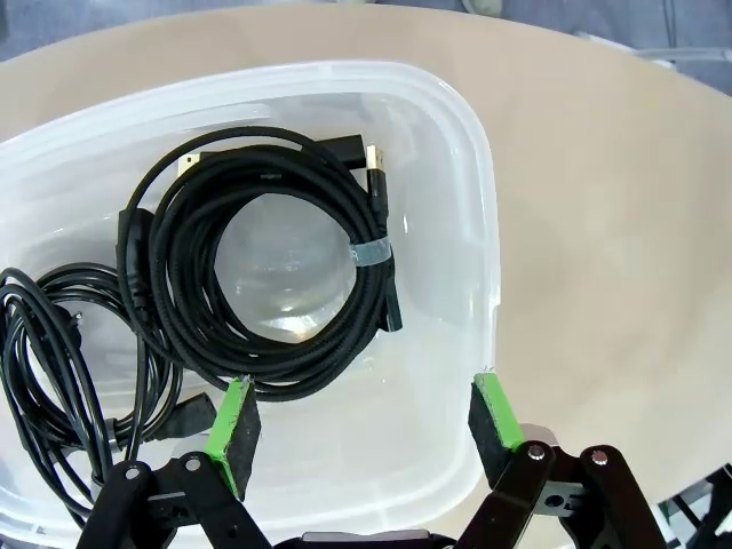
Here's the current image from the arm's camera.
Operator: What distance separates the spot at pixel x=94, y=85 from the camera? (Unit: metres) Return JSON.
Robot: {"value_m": 0.191}
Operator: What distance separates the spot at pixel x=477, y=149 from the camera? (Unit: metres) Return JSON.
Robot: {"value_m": 0.128}
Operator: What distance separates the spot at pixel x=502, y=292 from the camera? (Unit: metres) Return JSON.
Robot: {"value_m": 0.286}
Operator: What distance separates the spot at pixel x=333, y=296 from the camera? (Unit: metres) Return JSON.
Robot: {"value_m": 0.255}
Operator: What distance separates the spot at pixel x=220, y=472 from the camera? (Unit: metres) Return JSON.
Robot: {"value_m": 0.099}
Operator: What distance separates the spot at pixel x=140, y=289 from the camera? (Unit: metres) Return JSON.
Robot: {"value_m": 0.194}
